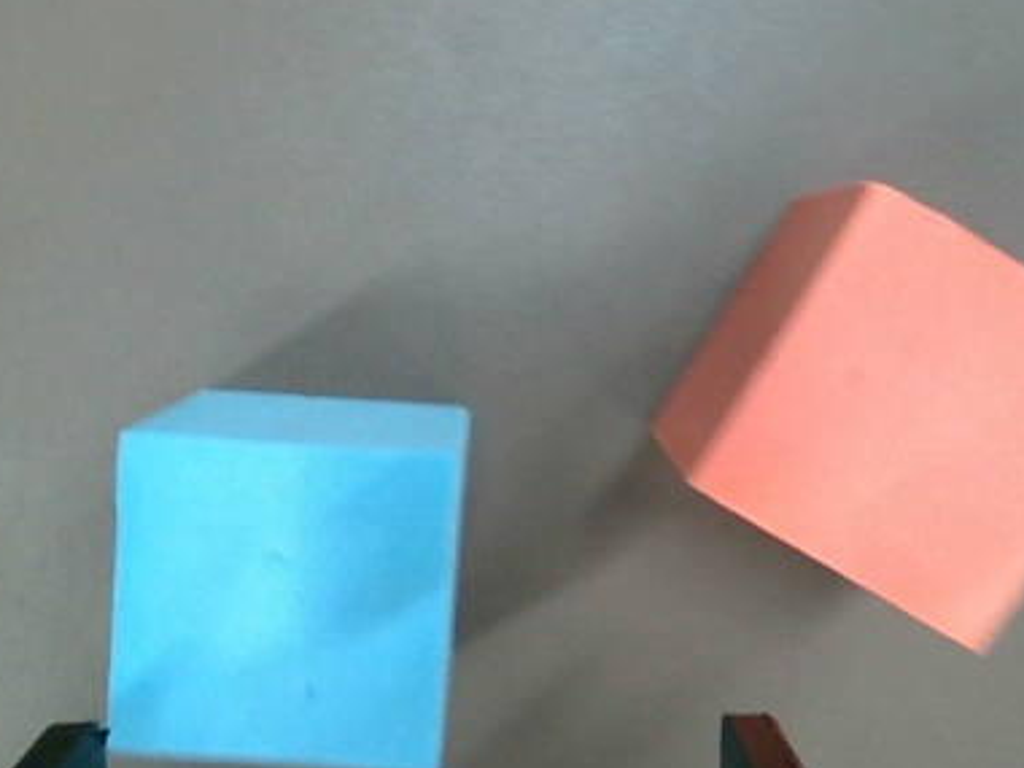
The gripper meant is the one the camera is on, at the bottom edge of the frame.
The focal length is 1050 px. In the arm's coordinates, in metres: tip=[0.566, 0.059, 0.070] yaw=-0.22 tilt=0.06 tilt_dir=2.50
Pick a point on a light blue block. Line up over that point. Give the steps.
Light blue block: pixel (289, 526)
Going straight down, the gripper lands at: (422, 705)
Error right in the picture ≈ -0.021 m
Error up in the picture ≈ 0.031 m
Picture right, in the arm's axes = (cos(yaw), sin(yaw)) = (cos(-0.22), sin(-0.22)) = (0.976, -0.218)
Picture up, in the arm's axes = (-sin(yaw), cos(yaw)) = (0.218, 0.976)
Move = error right × picture right + error up × picture up = -0.021 × (0.976, -0.218) + 0.031 × (0.218, 0.976) = (-0.014, 0.035) m
Goal = tip + move = (0.566, 0.059) + (-0.014, 0.035) = (0.552, 0.094) m
Length of the move = √((-0.014)² + 0.035²) = 0.038 m
Already lined up (within 0.02 m)? 0.038 ≥ 0.02, so no
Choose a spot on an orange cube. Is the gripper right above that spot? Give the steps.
Orange cube: pixel (898, 400)
Going straight down, the gripper lands at: (422, 705)
Error right in the picture ≈ 0.082 m
Error up in the picture ≈ 0.050 m
Picture right, in the arm's axes = (cos(yaw), sin(yaw)) = (cos(-0.22), sin(-0.22)) = (0.976, -0.218)
Picture up, in the arm's axes = (-sin(yaw), cos(yaw)) = (0.218, 0.976)
Move = error right × picture right + error up × picture up = 0.082 × (0.976, -0.218) + 0.050 × (0.218, 0.976) = (0.091, 0.031) m
Goal = tip + move = (0.566, 0.059) + (0.091, 0.031) = (0.657, 0.090) m
Length of the move = √(0.091² + 0.031²) = 0.096 m
Lined up (within 0.02 m)? 0.096 ≥ 0.02, so no
